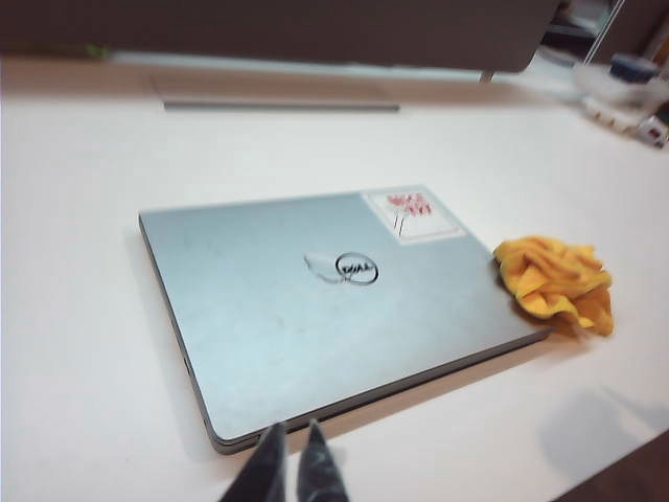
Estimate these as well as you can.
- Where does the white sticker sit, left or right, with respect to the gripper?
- Looks like right.
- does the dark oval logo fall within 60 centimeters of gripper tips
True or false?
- True.
